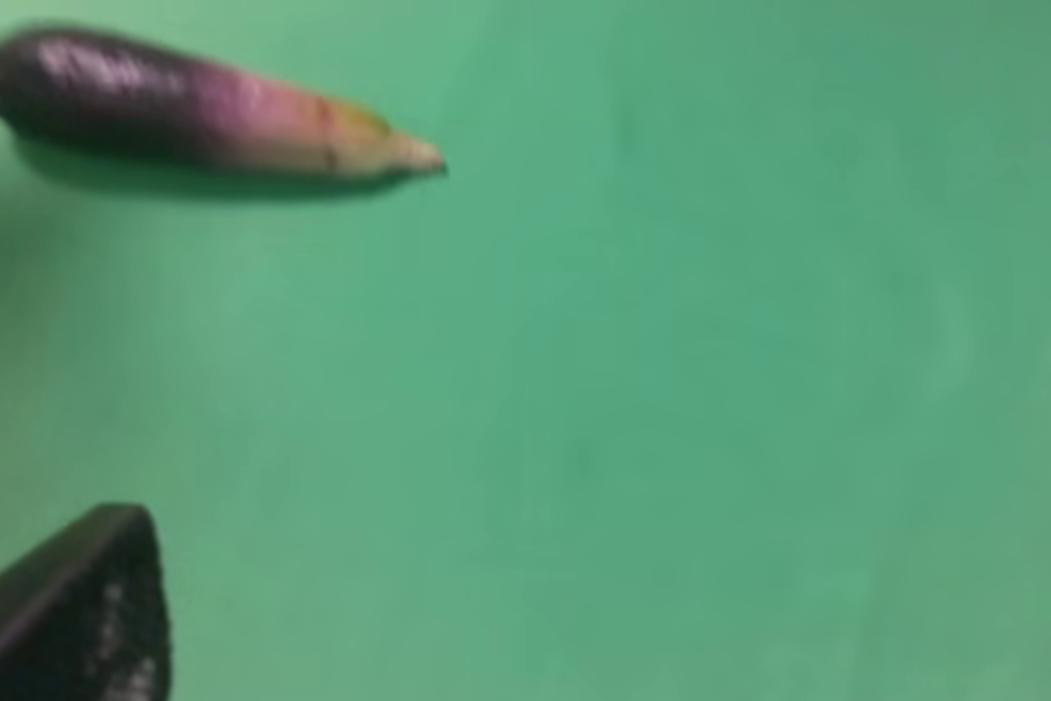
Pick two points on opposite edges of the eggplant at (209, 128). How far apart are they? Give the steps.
Physical size ~ 3.9 cm
Edges: (201, 166), (224, 65)
Size in the image = sqrt((224 - 201)**2 + (166 - 65)**2) = 104 px
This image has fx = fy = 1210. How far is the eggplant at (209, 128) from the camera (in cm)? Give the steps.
Depth = focal length * physical size / size in the image = 1210 * 3.9 / 104 = 45.4 cm
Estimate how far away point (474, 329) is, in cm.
43.7
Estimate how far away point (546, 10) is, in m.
0.53
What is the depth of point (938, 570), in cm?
39.3
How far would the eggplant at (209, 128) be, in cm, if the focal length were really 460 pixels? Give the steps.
Depth = focal length * physical size / size in the image = 460 * 3.9 / 104 = 17.2 cm
